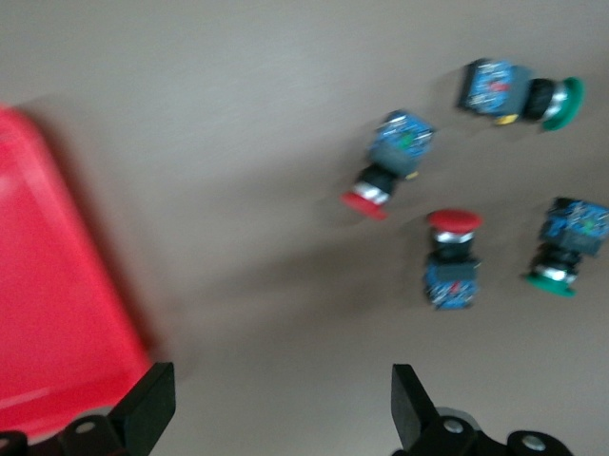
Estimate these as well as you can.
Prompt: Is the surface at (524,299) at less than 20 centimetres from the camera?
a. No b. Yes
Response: a. No

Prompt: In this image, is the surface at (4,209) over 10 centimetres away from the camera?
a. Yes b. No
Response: a. Yes

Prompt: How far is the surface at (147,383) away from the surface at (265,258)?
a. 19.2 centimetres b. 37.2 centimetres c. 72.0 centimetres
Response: a. 19.2 centimetres

